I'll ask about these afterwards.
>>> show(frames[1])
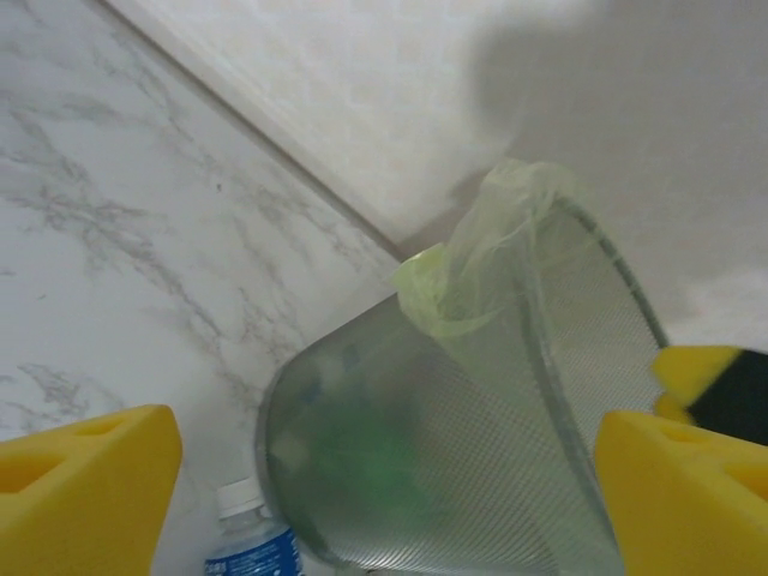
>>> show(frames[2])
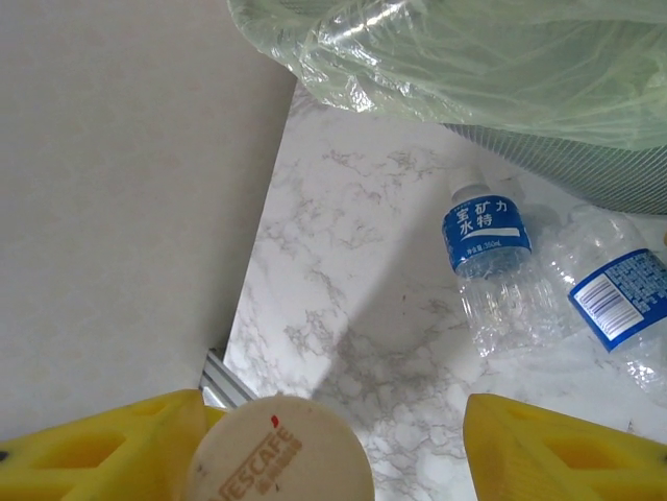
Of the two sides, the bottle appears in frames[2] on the right.
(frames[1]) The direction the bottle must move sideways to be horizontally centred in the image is right.
